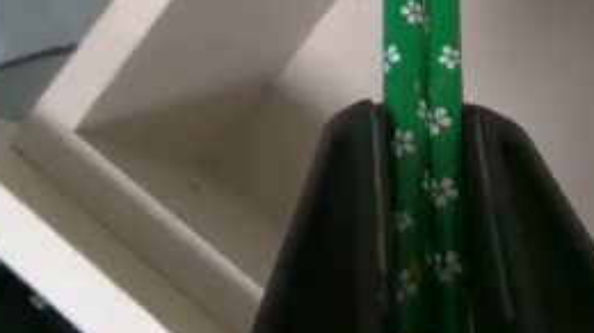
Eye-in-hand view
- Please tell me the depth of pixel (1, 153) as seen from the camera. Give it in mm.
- ~258 millimetres
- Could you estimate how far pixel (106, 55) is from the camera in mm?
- ~269 millimetres
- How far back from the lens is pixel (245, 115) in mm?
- ~395 millimetres
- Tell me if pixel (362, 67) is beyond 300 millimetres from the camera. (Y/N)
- Y
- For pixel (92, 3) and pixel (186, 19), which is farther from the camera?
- pixel (92, 3)
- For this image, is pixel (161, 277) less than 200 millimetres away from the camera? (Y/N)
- N
